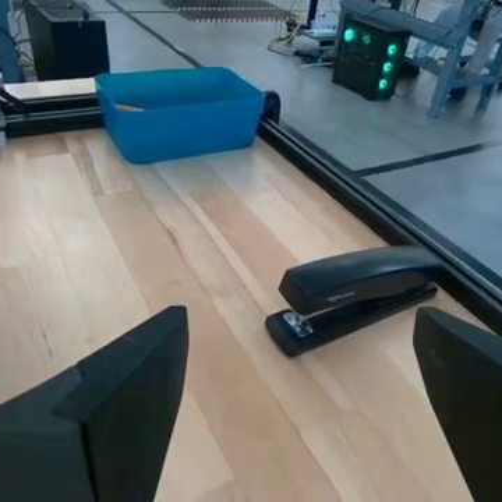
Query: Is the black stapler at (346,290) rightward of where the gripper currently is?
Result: yes
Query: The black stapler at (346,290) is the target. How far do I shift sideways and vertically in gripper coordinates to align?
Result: right 4.7 cm; down 8.7 cm
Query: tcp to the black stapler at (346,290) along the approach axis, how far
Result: about 19.7 cm
